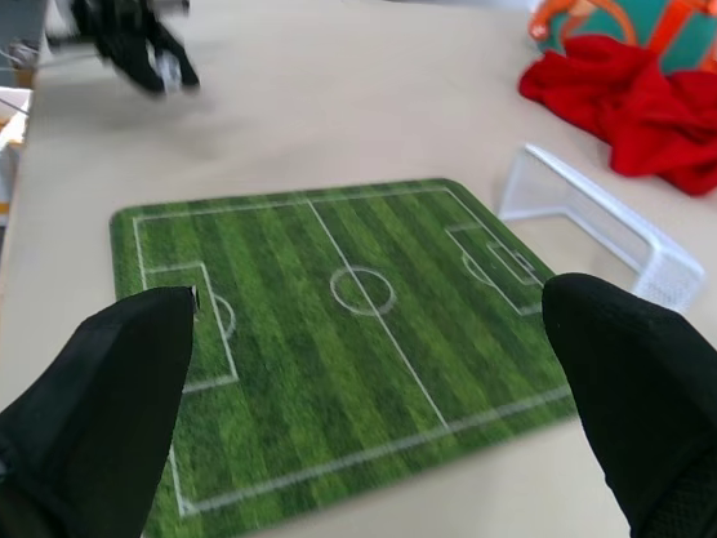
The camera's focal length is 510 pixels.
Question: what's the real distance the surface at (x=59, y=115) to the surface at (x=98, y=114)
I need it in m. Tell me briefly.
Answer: The distance is about 0.026 m.

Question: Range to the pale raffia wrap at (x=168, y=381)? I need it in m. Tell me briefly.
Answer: I'd need a view that shows the pale raffia wrap, and this one doesn't.

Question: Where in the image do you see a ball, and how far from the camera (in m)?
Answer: I can't see the ball here.

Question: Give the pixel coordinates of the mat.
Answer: (x=335, y=337)

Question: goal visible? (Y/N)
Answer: Y.

